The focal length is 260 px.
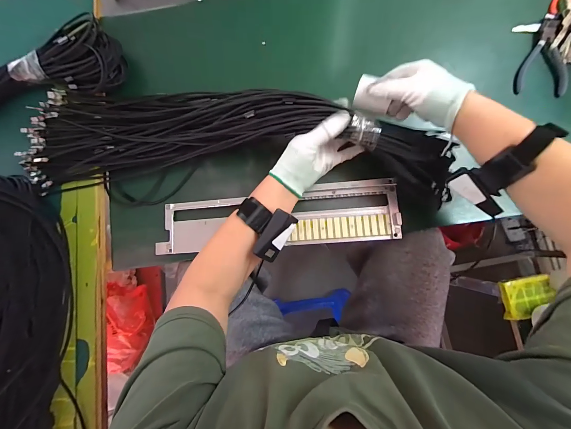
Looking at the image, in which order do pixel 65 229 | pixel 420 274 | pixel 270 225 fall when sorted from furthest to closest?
pixel 65 229, pixel 420 274, pixel 270 225

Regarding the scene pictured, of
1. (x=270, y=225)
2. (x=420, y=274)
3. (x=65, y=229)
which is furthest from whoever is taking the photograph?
(x=65, y=229)

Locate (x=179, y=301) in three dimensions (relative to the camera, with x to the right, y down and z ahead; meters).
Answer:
(-0.140, 0.116, 0.343)

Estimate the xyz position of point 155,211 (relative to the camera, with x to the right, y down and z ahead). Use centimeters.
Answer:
(-23.2, -0.6, 46.5)

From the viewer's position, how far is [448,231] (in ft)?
3.262

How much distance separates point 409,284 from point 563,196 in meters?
0.222

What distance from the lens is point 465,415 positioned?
19.2 centimetres

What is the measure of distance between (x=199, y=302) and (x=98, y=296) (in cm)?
22.2

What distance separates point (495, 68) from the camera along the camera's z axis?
466 mm

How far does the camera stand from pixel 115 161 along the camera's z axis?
1.490 feet

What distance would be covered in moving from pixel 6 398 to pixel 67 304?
13.1 cm

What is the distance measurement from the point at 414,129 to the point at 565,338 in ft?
1.033

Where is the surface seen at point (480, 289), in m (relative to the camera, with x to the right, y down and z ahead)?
(0.520, 0.199, 0.692)

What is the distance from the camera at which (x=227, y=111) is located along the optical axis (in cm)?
41.8

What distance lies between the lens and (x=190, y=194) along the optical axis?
0.471 m

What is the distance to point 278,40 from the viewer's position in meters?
0.578

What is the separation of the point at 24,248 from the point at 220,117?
1.193ft

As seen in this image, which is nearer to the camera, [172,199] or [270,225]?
[270,225]

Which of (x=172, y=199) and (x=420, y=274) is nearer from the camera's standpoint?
(x=420, y=274)

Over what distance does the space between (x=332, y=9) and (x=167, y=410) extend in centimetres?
72.1

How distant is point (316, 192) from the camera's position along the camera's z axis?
44.3cm

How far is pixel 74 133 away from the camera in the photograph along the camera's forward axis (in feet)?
1.512

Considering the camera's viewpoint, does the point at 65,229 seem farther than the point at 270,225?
Yes
